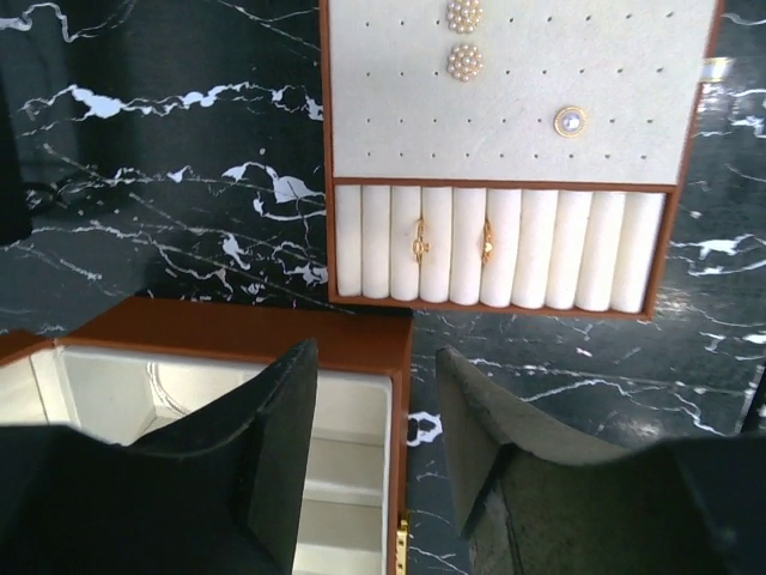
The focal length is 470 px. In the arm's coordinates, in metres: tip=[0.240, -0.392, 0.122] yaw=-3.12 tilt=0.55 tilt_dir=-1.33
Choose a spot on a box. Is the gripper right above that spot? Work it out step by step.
Box: pixel (517, 188)
Going straight down, the gripper lands at: (404, 275)
Error right in the picture ≈ 0.050 m
Error up in the picture ≈ 0.044 m
Picture right, in the arm's axes = (cos(yaw), sin(yaw)) = (cos(-3.12), sin(-3.12)) = (-1.000, -0.022)
Picture up, in the arm's axes = (-sin(yaw), cos(yaw)) = (0.022, -1.000)
Move = error right · picture right + error up · picture up = 0.050 · (-1.000, -0.022) + 0.044 · (0.022, -1.000) = (-0.049, -0.045) m
New position = tip + move = (0.240, -0.392) + (-0.049, -0.045) = (0.191, -0.437) m
Length of the move = √((-0.049)² + (-0.045)²) = 0.067 m
Lined up (within 0.02 m)? 0.067 ≥ 0.02, so no
